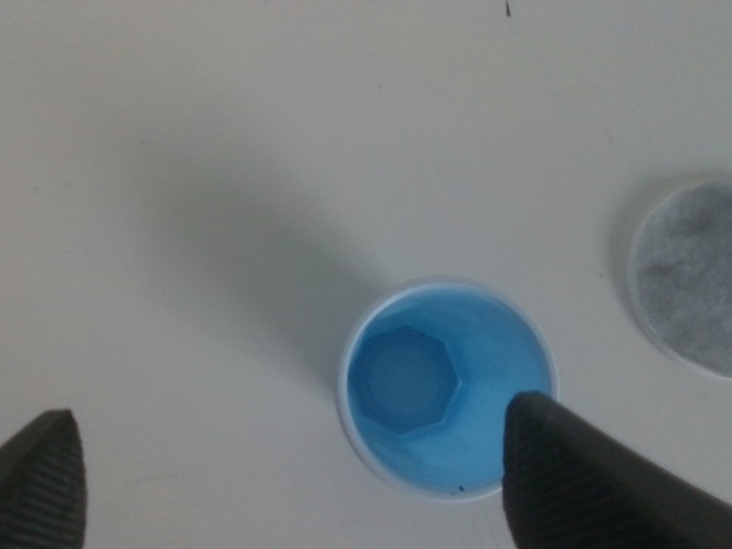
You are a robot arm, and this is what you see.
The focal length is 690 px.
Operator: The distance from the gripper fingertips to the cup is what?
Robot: approximately 18.7 cm
